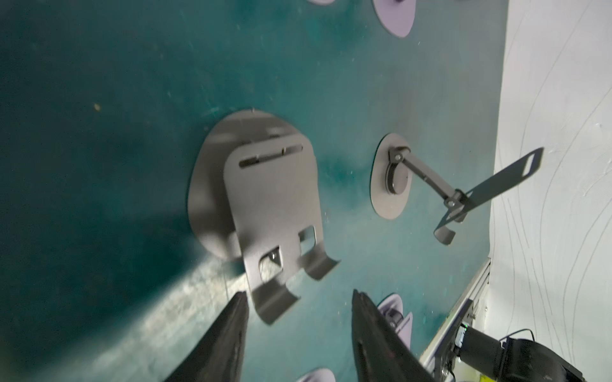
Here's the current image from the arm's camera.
Say the depth of the spot at pixel x=297, y=158. Answer in a sentence.

The camera is separated from the spot at pixel x=297, y=158 by 4.9in.

4in: is the spot at pixel x=280, y=363 farther than that from the camera? (yes/no)

Yes.

Which object, the spot at pixel x=201, y=313 or the spot at pixel x=218, y=340, has more distance to the camera? Answer in a sentence.

Given the spot at pixel x=201, y=313 and the spot at pixel x=218, y=340, the farther one from the lens is the spot at pixel x=201, y=313.

